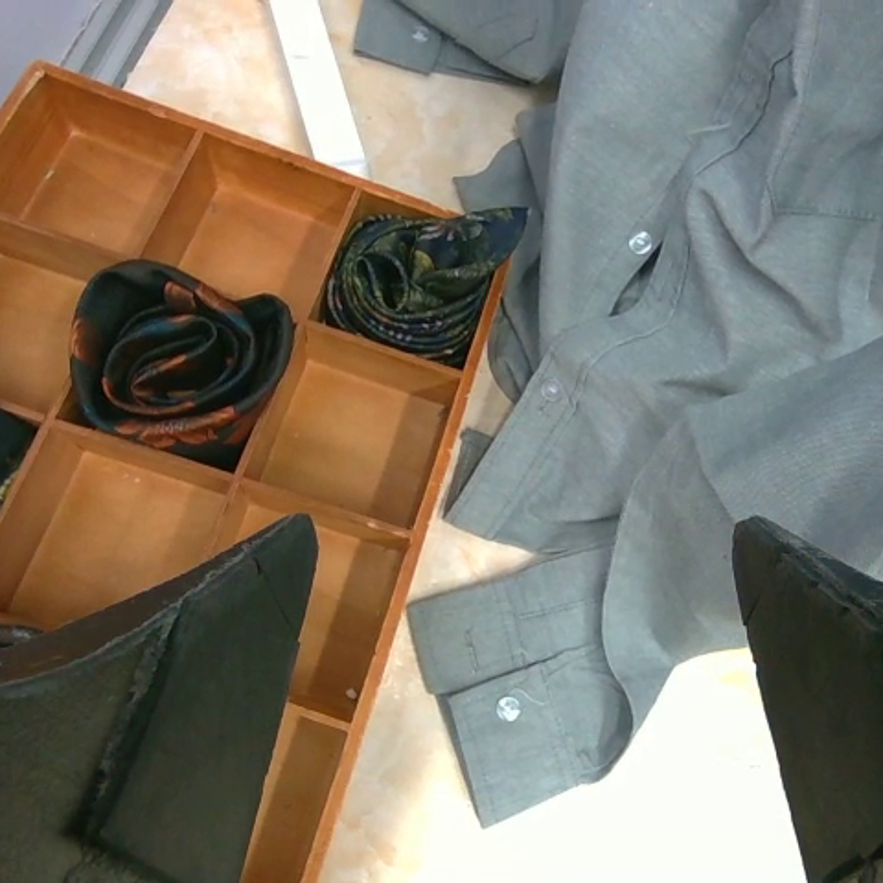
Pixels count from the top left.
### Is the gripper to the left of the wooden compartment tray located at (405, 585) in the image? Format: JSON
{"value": false}

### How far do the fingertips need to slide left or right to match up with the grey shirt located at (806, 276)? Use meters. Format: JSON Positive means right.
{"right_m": 0.118}

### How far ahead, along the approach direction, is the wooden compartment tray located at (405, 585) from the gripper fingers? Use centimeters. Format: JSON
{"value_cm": 8.0}

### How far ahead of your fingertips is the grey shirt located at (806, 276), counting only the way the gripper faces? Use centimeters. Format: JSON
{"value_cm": 16.8}

